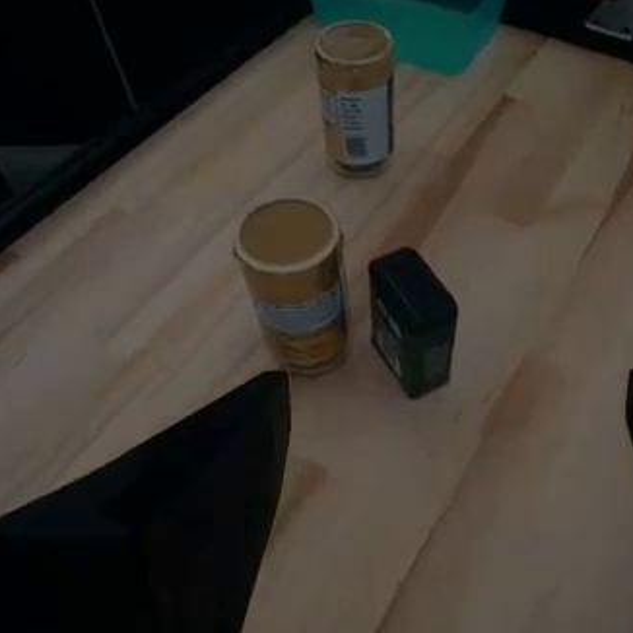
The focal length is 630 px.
Operator: Robot: what's my move to the tan-lidded jar at (354, 49) in my own frame, on all axes?
A) 0.05m left, 0.06m up, 0.40m forward B) 0.05m right, 0.06m down, 0.40m forward C) 0.05m left, 0.06m down, 0.40m forward D) 0.05m right, 0.06m up, 0.40m forward
Robot: A
